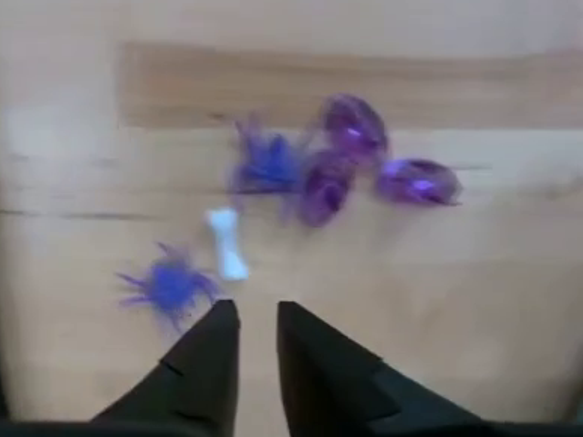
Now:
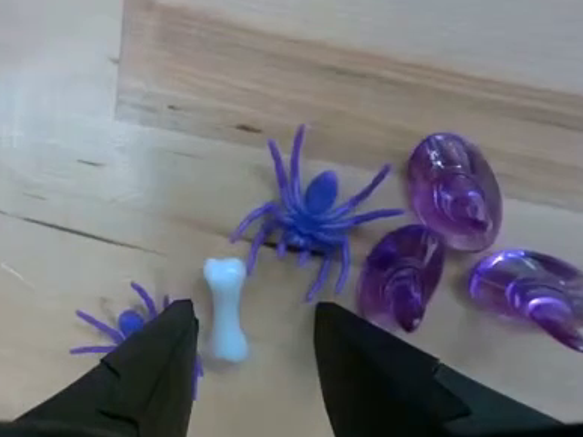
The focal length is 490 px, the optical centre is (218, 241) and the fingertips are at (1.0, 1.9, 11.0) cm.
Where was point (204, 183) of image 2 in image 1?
[193, 159]
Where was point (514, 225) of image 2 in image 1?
[398, 145]
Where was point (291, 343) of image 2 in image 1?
[276, 259]
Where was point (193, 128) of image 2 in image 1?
[179, 124]
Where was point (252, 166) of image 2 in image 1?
[226, 141]
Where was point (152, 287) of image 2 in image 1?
[168, 241]
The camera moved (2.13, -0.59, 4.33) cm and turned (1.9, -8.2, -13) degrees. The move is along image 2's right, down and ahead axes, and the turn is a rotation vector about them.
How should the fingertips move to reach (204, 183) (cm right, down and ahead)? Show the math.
Match in image 1: (193, 159)
Lens distortion: small
Without the rotation = (193, 159) rotated by (-1.9, 8.2, 13) degrees = (280, 180)
Shift in x = 280 − 204 = 76 px
Pixels from centre = 280 − 218 = 62 px
Depth = (focal length × move right − pixels from centre × move ahead) / shift = (490 × 2.13 − 62 × 4.33) / 76 = (1043.7 − 268.46) / 76 = 775.24 / 76 = 10.2 cm
Right of the camera = (x − centre x) × depth / focal length = (204 − 218) × 10.2 / 490 = -0.3 cm
Down from the camera = (y − centre y) × depth / focal length = (183 − 241) × 10.2 / 490 = -1.2 cm
Offset = (right, down, depth) − fingertips = (-0.3, -1.2, 10.2) − (1.0, 1.9, 11.0) = (-1.3, -3.1, -0.8) cm
Would the fingertips close on that exact spot? no
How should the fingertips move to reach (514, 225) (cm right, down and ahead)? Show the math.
Match in image 1: (398, 145)
Lens distortion: small, but there's too little parallax to triangulate reliably
Estimated depth ≈ 9.0 cm
Right of the camera = (x − centre x) × depth / focal length = (514 − 218) × 9.0 / 490 = 5.4 cm
Down from the camera = (y − centre y) × depth / focal length = (225 − 241) × 9.0 / 490 = -0.3 cm
Offset = (right, down, depth) − fingertips = (5.4, -0.3, 9.0) − (1.0, 1.9, 11.0) = (4.4, -2.2, -2.0) cm
Would the fingertips close on that exact spot? no
